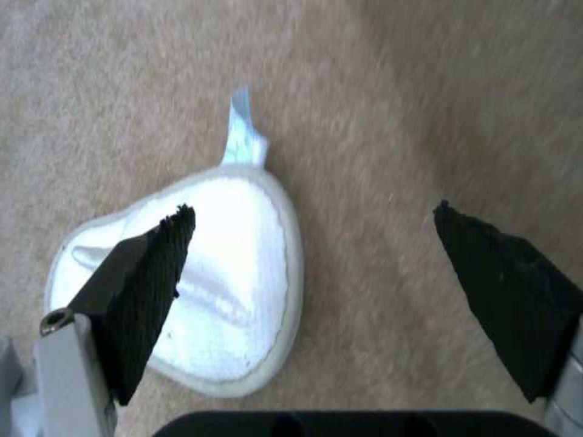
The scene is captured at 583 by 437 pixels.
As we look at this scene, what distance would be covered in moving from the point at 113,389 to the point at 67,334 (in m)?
0.02

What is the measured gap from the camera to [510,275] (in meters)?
0.08

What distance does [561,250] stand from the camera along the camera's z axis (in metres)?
0.14

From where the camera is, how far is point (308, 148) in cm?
20.3

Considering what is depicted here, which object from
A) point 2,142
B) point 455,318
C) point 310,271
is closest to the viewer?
point 455,318

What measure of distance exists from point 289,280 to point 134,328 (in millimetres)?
92

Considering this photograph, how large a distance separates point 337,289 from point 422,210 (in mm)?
60

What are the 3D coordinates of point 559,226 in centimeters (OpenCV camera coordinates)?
(13.2, 0.3, 14.5)

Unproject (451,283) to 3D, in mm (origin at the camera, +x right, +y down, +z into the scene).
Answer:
(84, 26, 156)

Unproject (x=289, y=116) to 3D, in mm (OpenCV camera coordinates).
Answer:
(-2, -55, 214)

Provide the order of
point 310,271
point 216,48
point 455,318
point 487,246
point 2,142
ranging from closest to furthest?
point 487,246 → point 455,318 → point 310,271 → point 216,48 → point 2,142

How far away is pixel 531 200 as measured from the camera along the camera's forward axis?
15.1 centimetres

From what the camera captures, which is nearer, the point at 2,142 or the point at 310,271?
the point at 310,271

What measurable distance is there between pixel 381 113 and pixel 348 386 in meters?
0.13

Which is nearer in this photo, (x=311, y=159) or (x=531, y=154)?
(x=531, y=154)

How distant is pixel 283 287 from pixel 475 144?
0.12 meters

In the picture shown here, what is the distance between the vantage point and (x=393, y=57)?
0.638 feet

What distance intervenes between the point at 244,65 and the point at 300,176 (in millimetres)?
94

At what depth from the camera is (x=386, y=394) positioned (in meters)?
0.16

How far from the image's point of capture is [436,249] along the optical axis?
0.16 m

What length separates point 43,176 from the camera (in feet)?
1.01

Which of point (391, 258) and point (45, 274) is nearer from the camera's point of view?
point (391, 258)

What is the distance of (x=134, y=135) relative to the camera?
0.890 ft
